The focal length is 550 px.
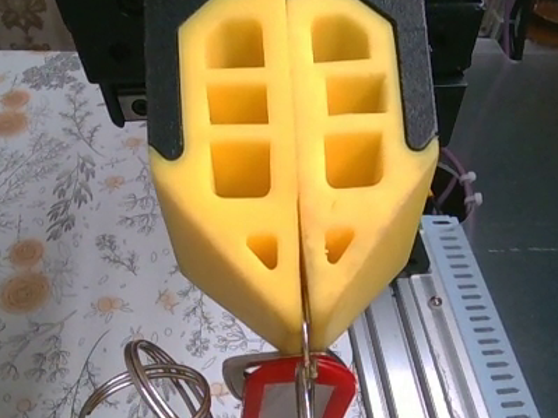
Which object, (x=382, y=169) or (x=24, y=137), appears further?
(x=24, y=137)

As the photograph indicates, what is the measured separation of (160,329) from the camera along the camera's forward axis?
419 millimetres

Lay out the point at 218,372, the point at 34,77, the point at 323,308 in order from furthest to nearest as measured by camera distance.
the point at 34,77 → the point at 218,372 → the point at 323,308

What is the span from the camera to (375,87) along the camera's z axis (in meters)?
0.100

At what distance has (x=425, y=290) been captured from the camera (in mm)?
462

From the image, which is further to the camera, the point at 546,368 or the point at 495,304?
the point at 495,304

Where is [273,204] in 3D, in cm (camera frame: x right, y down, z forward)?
(-0.1, -0.1, 9.0)

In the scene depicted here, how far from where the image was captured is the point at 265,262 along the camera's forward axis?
0.092 meters

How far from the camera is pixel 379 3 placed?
10.3cm

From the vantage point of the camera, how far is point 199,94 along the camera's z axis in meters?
0.096

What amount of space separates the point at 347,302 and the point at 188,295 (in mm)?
366

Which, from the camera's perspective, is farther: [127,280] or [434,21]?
[127,280]

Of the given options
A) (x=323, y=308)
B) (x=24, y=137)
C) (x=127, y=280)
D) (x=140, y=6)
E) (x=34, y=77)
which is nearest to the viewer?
(x=323, y=308)

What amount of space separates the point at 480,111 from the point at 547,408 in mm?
368

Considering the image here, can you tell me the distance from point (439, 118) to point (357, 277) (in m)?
0.083

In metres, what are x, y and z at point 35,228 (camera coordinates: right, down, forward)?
(-0.212, 0.018, 0.479)

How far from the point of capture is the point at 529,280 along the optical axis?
477mm

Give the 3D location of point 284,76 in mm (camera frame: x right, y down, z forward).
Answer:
(1, -23, 97)

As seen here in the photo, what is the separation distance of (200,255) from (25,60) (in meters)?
0.642

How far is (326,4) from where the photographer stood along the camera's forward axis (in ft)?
0.339

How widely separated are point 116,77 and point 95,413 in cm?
29.8

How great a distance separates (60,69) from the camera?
0.640 meters
